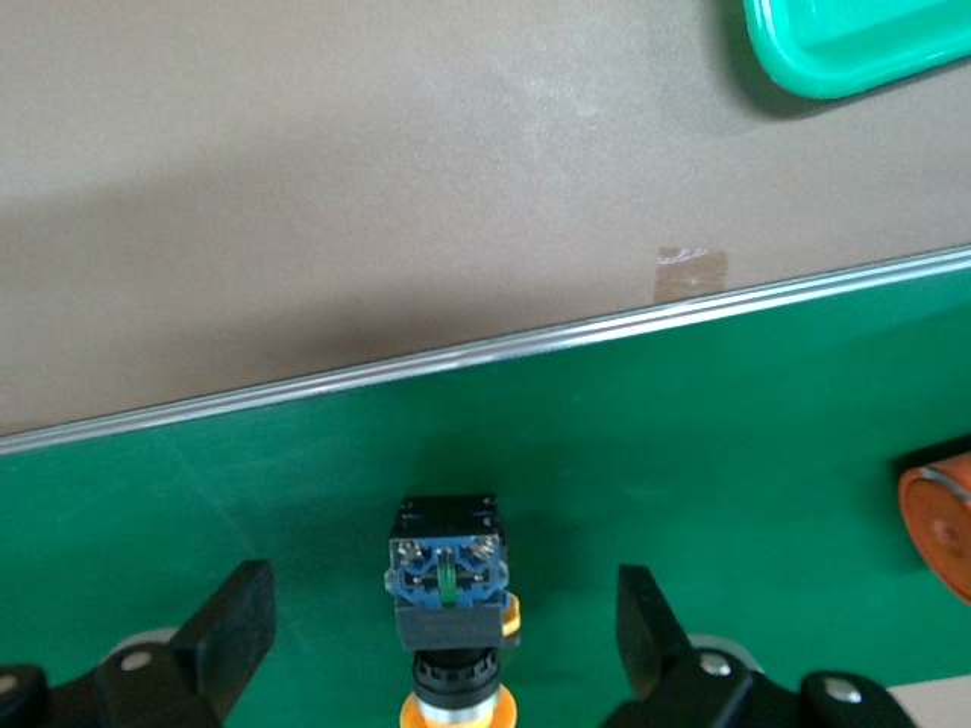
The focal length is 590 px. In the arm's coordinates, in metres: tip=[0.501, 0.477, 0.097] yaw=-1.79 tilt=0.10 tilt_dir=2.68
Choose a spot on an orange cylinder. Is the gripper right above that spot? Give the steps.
Orange cylinder: at (935, 492)
Spot straight below the gripper: (450, 580)
Gap right in the image: about 0.144 m
Gap up in the image: about 0.018 m
Image right, in the arm's axes = (cos(yaw), sin(yaw)) = (cos(-1.79), sin(-1.79)) = (-0.217, -0.976)
Image up, in the arm's axes = (-sin(yaw), cos(yaw)) = (0.976, -0.217)
Move = gap right * image right + gap up * image up = 0.144 * (-0.217, -0.976) + 0.018 * (0.976, -0.217) = (-0.014, -0.144) m
New position = tip + move = (0.501, 0.477) + (-0.014, -0.144) = (0.487, 0.333) m
Distance to move = sqrt((-0.014)^2 + (-0.144)^2) = 0.145 m
Lined up (within 0.02 m)? 0.145 >= 0.02, so no
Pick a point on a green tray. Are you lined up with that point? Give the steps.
Green tray: at (824, 49)
Spot straight below the gripper: (450, 580)
Gap right in the image: about 0.134 m
Gap up in the image: about 0.160 m
Image right, in the arm's axes = (cos(yaw), sin(yaw)) = (cos(-1.79), sin(-1.79)) = (-0.217, -0.976)
Image up, in the arm's axes = (-sin(yaw), cos(yaw)) = (0.976, -0.217)
Move = gap right * image right + gap up * image up = 0.134 * (-0.217, -0.976) + 0.160 * (0.976, -0.217) = (0.127, -0.166) m
New position = tip + move = (0.501, 0.477) + (0.127, -0.166) = (0.628, 0.311) m
Distance to move = sqrt(0.127^2 + (-0.166)^2) = 0.209 m
Lined up (within 0.02 m)? 0.209 >= 0.02, so no
